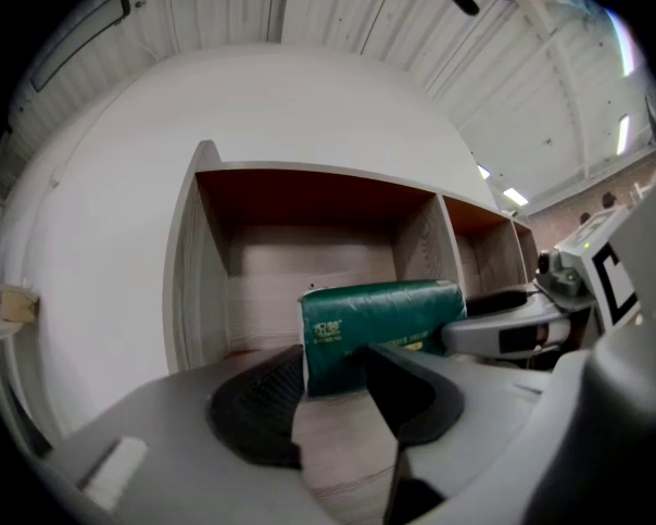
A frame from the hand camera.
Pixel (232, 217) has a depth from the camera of 9 in.
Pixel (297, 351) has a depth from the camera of 3 in.
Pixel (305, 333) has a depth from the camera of 4 in.
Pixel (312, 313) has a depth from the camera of 4 in.
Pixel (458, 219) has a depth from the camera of 11 in.
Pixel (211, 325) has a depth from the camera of 6 in.
